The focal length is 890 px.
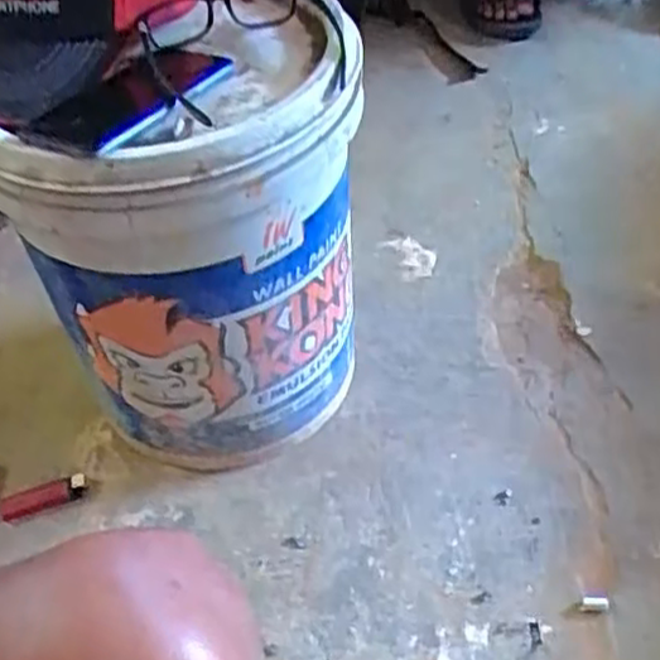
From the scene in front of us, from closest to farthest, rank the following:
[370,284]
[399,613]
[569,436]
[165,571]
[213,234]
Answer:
[165,571], [213,234], [399,613], [569,436], [370,284]

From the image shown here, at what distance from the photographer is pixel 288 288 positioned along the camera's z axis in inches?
27.95

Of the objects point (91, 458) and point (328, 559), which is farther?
point (91, 458)

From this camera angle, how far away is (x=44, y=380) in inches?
36.99

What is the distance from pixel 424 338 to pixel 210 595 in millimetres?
606

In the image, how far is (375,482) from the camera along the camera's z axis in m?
0.82

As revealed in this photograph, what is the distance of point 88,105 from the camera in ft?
2.22

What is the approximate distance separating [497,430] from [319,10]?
41.3 cm

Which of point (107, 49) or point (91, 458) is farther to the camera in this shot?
point (91, 458)

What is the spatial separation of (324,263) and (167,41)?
0.23 meters

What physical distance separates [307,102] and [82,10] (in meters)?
0.21

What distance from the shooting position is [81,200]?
23.38 inches

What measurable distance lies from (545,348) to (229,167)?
476 mm

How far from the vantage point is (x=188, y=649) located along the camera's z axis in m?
0.33

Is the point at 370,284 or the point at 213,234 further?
the point at 370,284

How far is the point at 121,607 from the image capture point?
334 millimetres

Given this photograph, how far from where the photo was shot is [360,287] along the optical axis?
1019mm

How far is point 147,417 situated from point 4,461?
18.4 cm

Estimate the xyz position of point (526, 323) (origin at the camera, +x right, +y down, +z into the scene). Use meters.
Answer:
(0.211, -0.007, 0.949)

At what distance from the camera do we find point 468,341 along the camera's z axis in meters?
0.91

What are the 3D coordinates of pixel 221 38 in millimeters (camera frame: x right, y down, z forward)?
(-90, -243, 731)

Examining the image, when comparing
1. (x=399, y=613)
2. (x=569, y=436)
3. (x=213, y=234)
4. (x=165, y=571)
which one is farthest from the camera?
(x=569, y=436)

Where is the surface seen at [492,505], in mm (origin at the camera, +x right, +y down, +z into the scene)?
(143, 154, 786)
